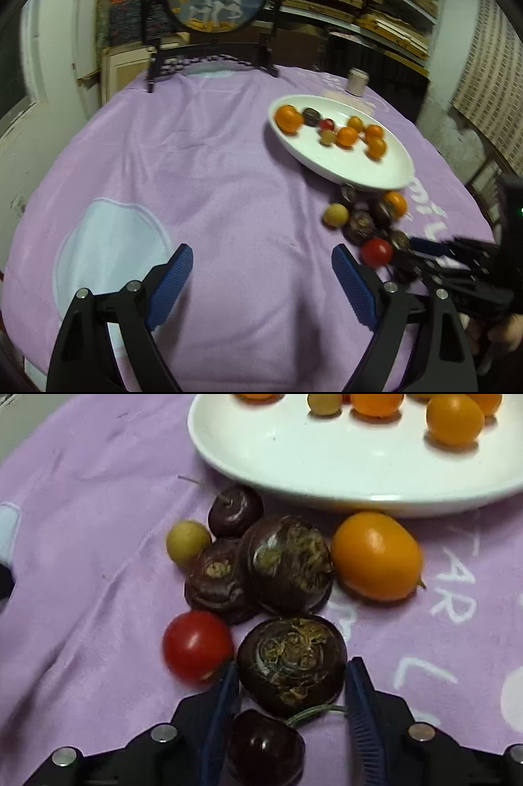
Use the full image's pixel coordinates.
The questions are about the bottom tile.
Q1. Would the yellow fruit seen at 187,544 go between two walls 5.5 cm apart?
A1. Yes.

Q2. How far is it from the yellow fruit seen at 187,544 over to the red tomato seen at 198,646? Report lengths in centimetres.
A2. About 5.8 cm.

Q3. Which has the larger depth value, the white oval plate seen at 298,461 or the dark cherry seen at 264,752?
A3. The white oval plate.

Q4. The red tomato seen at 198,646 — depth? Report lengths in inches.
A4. About 4.8 in.

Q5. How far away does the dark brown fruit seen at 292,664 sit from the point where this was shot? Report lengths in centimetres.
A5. About 11.6 cm.

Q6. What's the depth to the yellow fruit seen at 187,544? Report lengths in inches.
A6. About 6.3 in.

